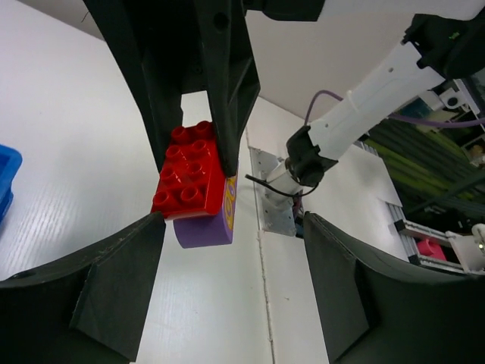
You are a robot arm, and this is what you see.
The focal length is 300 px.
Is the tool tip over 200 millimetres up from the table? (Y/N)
Y
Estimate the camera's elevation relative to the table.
395 millimetres
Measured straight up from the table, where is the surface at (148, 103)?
275 millimetres
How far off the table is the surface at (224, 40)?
324 millimetres
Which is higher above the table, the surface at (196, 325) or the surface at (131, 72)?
the surface at (131, 72)
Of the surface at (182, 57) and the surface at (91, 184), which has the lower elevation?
the surface at (91, 184)
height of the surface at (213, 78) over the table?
307 millimetres
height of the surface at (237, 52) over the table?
309 millimetres
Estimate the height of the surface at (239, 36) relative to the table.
318 millimetres
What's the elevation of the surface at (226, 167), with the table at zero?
279 millimetres
